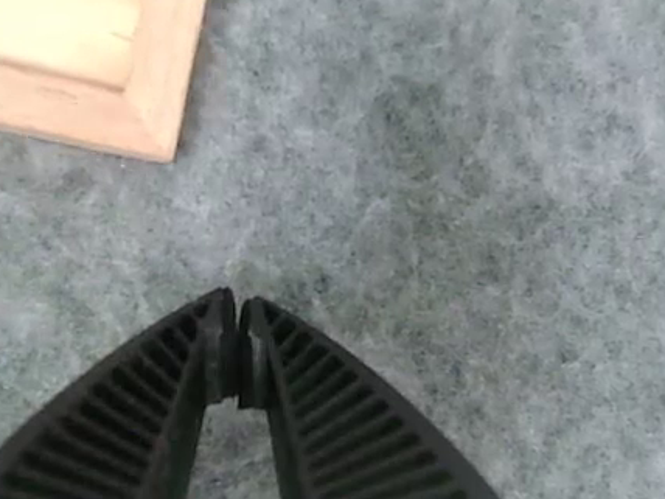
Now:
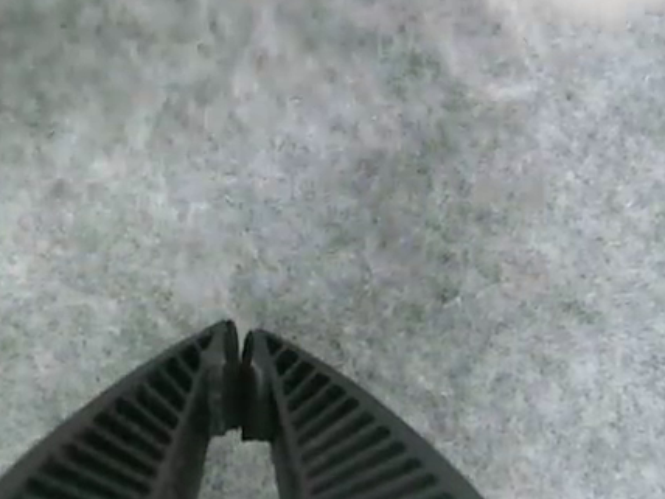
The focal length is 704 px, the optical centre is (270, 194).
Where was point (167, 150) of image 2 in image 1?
[366, 135]
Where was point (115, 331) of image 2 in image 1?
hidden
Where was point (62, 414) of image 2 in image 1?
hidden
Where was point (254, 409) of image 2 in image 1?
on the gripper
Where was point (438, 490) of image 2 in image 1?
on the gripper
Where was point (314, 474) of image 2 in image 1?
on the gripper
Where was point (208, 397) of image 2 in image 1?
on the gripper
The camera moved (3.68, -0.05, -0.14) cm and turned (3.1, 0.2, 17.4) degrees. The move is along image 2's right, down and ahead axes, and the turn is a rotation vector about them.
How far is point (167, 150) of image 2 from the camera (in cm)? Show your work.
Same point in image 1: (366, 135)
Lens distortion: small
Corrected for the turn = (366, 135) rotated by (-3.1, -0.2, -17.4) degrees = (347, 147)
Disparity in x = 347 − 167 = 180 px
Pixels from centre = 347 − 270 = 77 px
Depth = (focal length × move right − pixels from centre × move ahead) ÷ disparity = (704 × 3.68 − 77 × (-0.14)) ÷ 180 = (2590.72 − (-10.78)) ÷ 180 = 2601.5 ÷ 180 = 14.5 cm
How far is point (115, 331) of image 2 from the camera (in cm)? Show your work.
Same point in image 1: hidden, so can't triangulate
Estimated depth ≈ 13.7 cm
